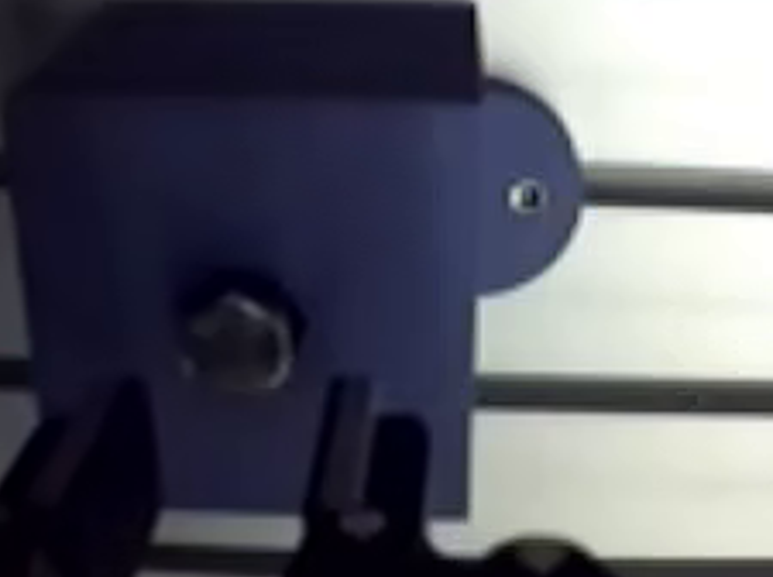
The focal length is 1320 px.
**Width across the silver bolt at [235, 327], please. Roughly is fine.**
around 18 mm

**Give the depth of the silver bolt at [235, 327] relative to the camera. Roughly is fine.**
around 200 mm

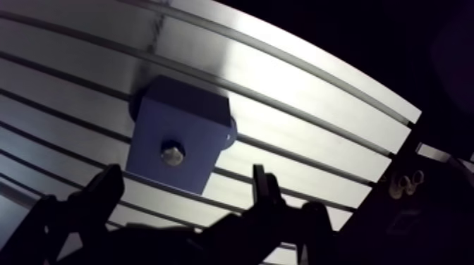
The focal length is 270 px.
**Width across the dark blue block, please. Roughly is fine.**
around 73 mm

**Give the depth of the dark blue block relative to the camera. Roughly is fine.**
around 207 mm

